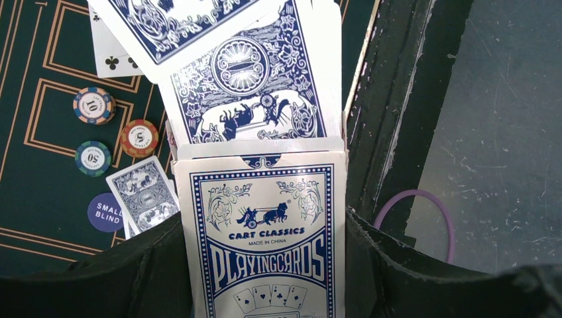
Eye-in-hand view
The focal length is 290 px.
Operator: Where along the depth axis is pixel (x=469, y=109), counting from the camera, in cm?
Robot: 36.2 centimetres.
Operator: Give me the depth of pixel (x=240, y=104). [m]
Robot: 0.106 metres.
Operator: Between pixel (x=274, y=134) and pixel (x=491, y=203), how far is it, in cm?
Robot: 38.7 centimetres.
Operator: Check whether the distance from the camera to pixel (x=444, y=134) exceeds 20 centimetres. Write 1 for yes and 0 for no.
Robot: 1
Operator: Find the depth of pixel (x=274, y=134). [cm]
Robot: 10.8 centimetres.
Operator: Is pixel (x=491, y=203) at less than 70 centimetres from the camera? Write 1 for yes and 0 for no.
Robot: 1
